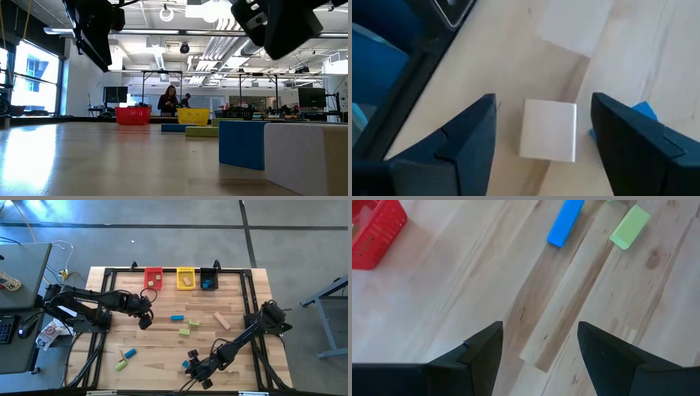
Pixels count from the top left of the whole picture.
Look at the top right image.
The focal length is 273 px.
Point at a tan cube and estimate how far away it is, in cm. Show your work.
Position in the image: (550, 130)
Edges: (546, 159), (553, 101)
Size in the image = √((553 - 546)² + (159 - 101)²) = 58 px
Physical size ≈ 3.1 cm
Depth = focal length × physical size / size in the image = 273 × 3.1 / 58 = 14.6 cm
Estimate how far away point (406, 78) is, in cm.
18.7
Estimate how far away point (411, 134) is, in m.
0.17
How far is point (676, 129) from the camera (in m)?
0.17
